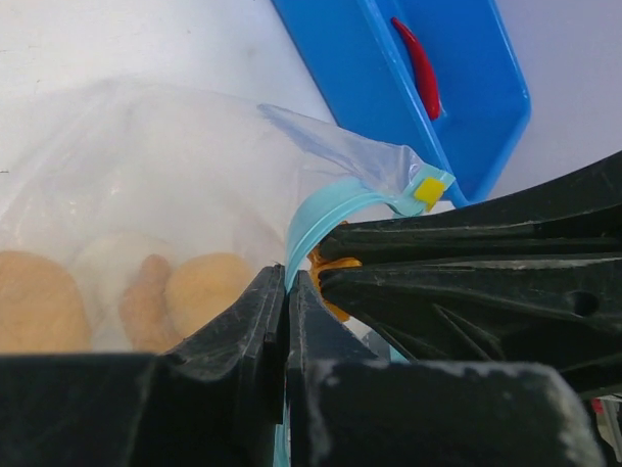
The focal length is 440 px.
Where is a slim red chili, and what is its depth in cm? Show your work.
Location: (425, 74)
Endpoints: (404, 24), (439, 114)
Apparent size = sqrt((439 - 404)**2 + (114 - 24)**2) = 97 px
Real size ~ 14.3 cm
Distance = focal length * real size / apparent size = 440 * 14.3 / 97 = 64.9 cm
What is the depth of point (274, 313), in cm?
10.7
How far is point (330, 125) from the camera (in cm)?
53.0
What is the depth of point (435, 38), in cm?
66.4
